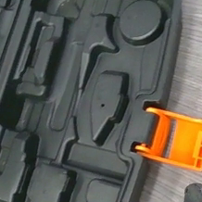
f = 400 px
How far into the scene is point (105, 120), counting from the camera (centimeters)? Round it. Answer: 31
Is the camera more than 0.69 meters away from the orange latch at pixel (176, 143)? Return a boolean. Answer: false
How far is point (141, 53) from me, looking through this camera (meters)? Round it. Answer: 0.33
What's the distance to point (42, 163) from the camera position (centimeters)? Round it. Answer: 32
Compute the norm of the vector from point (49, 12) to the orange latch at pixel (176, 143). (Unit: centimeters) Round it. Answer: 18
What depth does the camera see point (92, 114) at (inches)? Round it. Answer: 12
